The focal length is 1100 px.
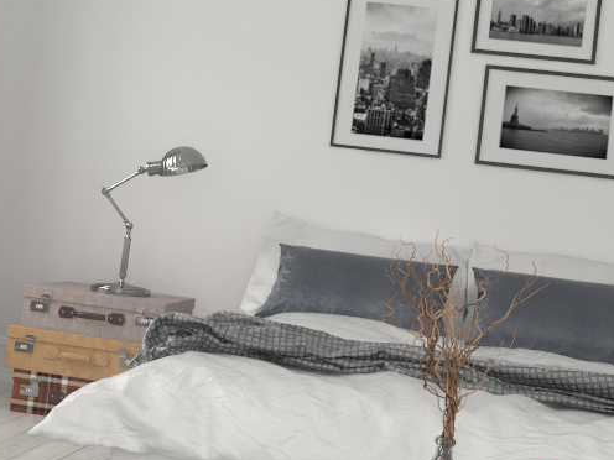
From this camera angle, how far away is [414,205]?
533 centimetres

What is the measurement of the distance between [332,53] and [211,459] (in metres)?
2.82

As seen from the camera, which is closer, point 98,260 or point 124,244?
point 124,244

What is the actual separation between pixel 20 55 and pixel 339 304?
7.38 feet

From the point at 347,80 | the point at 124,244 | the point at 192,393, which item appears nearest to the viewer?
the point at 192,393

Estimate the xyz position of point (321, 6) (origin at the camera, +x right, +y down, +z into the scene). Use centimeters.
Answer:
(7, -111, 541)

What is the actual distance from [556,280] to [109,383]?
7.54ft

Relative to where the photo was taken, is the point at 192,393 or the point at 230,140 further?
the point at 230,140

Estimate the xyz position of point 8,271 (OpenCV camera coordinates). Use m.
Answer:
(-1.52, 0.21, 5.64)

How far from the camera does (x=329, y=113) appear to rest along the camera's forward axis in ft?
17.7

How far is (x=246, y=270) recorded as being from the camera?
5.45 meters

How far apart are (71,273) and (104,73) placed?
103 centimetres

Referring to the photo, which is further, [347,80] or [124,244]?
[347,80]

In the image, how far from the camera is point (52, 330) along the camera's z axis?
485 cm

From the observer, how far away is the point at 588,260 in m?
5.01

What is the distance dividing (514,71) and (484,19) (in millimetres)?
295

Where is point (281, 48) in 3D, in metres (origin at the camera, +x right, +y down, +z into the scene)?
(-0.13, -0.91, 5.44)

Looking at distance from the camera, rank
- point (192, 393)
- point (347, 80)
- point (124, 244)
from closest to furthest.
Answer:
point (192, 393), point (124, 244), point (347, 80)

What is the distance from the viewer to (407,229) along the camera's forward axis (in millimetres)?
5330

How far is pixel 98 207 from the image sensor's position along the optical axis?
5.57 metres

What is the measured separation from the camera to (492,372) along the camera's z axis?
3457 millimetres

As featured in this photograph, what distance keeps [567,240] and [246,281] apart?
156 cm

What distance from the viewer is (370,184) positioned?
17.6ft
